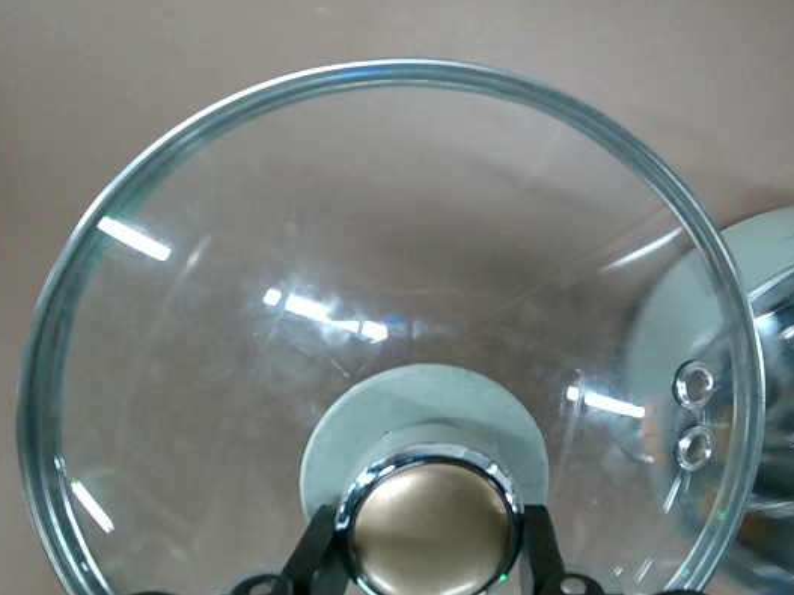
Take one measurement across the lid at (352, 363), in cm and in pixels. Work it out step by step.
Actual span ~ 23.4 cm
Opposite edges: (24, 363), (760, 363)
Apparent span = 760 - 24 = 736 px
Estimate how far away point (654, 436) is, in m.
0.233
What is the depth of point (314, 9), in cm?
40.7
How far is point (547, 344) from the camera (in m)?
0.384
